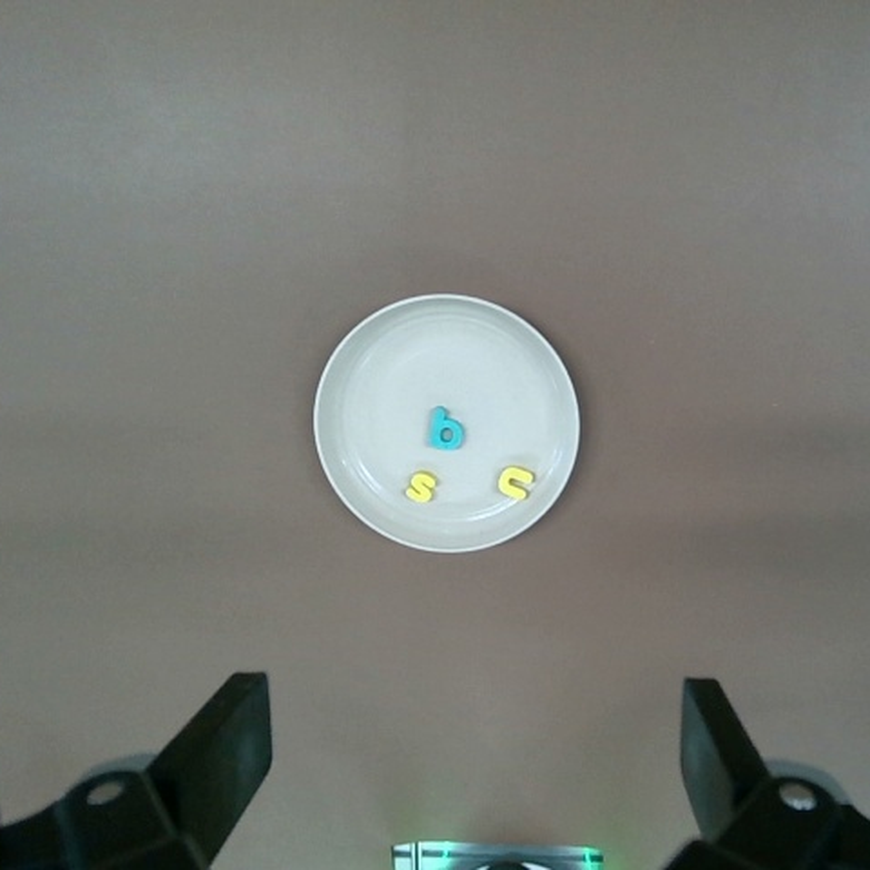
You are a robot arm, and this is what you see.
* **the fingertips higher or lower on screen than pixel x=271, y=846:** Higher
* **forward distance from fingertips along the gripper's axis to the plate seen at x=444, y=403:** 38.6cm
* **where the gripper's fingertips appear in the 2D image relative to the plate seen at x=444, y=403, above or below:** Below
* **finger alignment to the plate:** Left by 5.0cm / up by 4.2cm
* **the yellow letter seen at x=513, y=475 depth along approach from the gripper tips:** 38.8cm
